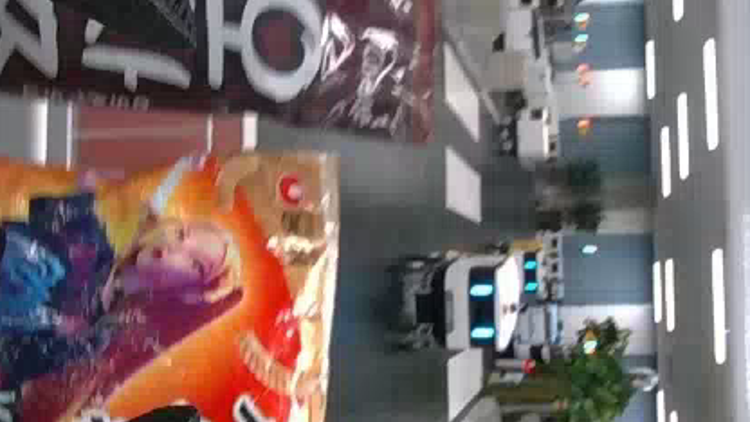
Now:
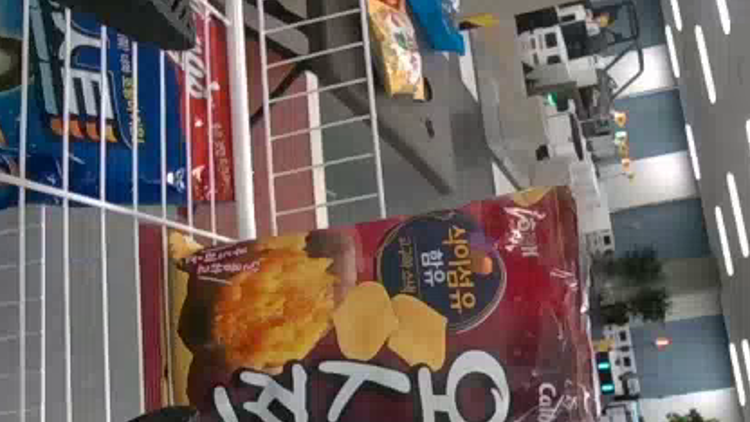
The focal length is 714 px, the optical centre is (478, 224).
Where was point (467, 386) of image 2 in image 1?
[270, 23]
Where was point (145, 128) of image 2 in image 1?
out of view
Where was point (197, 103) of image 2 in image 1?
out of view
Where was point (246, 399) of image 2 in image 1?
out of view
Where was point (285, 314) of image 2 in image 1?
out of view
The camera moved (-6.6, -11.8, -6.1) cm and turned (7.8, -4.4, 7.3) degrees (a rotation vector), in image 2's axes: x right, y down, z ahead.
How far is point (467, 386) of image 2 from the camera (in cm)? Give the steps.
Match in image 1: (270, 23)
Lens distortion: small
Corrected for the turn = (270, 23) rotated by (-7.8, 4.4, -7.3) degrees = (316, 150)
Disparity in y = 150 - 386 = -236 px
Pixels from centre = 150 - 224 = -74 px
Depth = (focal length · move down - pixels from centre · move ahead) / disparity = (714 · (-11.8) - (-74) · (-6.1)) / (-236) = (-8425.2 - 451.4) / (-236) = -8876.6 / (-236) = 37.6 cm
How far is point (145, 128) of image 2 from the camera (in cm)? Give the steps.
Match in image 1: out of view, so can't triangulate
Estimated depth ≈ 43.9 cm
